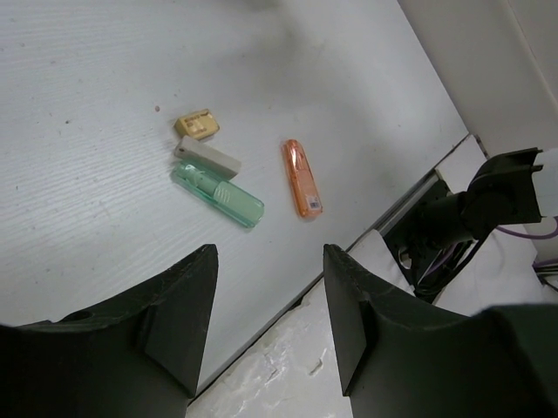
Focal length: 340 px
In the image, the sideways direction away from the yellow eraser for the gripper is right.
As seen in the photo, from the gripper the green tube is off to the left.
